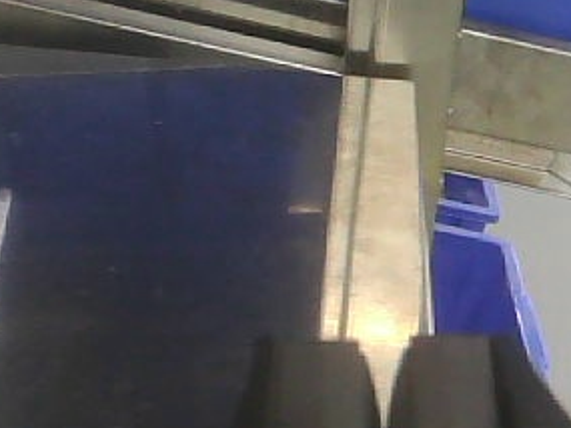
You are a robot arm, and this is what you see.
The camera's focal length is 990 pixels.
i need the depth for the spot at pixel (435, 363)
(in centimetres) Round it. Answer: 11 centimetres or so.
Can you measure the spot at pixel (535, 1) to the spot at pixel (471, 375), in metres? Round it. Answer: Estimated: 0.53 metres.
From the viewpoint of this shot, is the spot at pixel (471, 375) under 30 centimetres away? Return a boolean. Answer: true
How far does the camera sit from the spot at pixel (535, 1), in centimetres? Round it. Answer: I'd estimate 60 centimetres.
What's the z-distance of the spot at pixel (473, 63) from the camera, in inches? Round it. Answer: 23 inches.
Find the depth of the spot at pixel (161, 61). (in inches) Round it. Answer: Maybe 22 inches.
